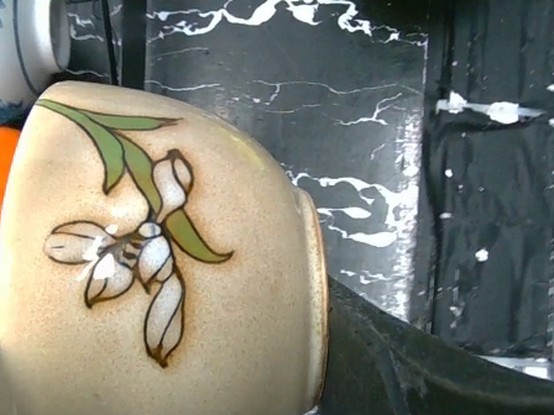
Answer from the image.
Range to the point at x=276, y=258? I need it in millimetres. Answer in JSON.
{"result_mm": 108}

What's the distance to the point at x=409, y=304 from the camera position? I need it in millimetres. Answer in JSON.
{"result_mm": 326}

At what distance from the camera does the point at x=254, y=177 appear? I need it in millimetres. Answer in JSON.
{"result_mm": 114}

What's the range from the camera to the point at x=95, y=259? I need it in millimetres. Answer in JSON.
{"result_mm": 91}

